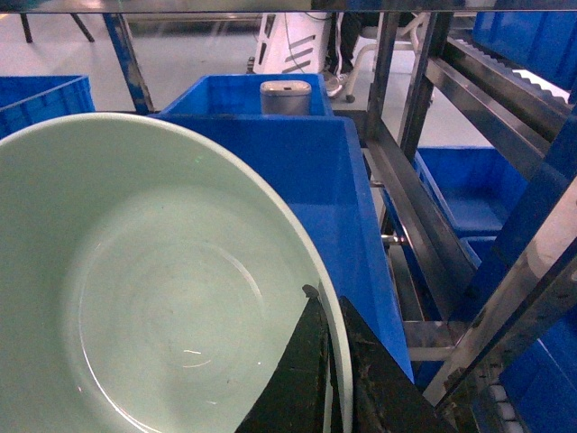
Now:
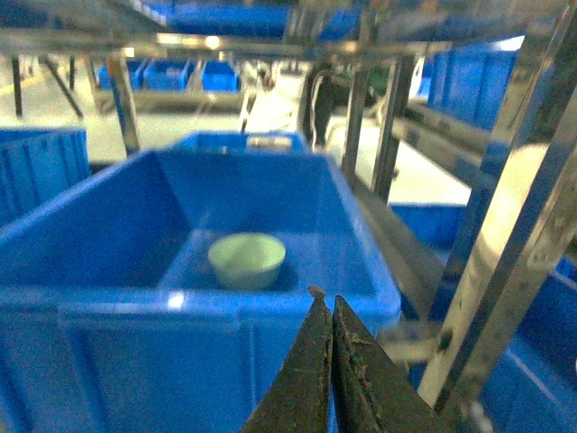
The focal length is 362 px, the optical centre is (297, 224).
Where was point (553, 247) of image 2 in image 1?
out of view
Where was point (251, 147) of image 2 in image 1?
[265, 98]
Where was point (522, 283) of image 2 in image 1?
[562, 288]
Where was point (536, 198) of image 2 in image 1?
out of view
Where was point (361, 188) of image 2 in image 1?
[388, 138]
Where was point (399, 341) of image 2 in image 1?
[416, 342]
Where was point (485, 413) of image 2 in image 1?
[502, 381]
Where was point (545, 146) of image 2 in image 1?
out of view
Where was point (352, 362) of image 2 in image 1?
on the gripper
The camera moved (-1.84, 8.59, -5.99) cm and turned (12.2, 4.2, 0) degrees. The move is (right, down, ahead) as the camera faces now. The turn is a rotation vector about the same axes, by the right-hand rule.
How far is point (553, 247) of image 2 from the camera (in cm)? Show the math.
In image 1: out of view, so can't triangulate
Estimated depth ≈ 43.9 cm
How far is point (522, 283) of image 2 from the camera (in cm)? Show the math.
In image 1: (562, 288)
Lens distortion: small
Corrected for the turn = (562, 288) rotated by (-12.2, -4.2, 0) degrees = (538, 366)
Parallax in y = 366 - 283 = 83 px
Pixels from centre = 366 - 224 = 142 px
Depth = (focal length * move down - pixels from centre * move ahead) / parallax = (362 * 8.59 - 142 * (-5.99)) / 83 = (3109.58 - (-850.58)) / 83 = 3960.16 / 83 = 47.7 cm
